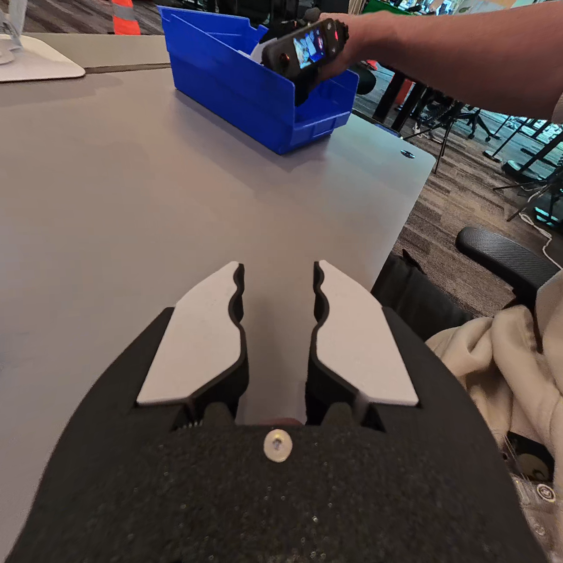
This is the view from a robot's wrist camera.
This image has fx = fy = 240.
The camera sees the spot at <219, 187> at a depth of 314mm.
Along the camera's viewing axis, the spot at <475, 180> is 2438mm out.
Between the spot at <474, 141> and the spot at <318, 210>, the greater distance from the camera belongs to the spot at <474, 141>.
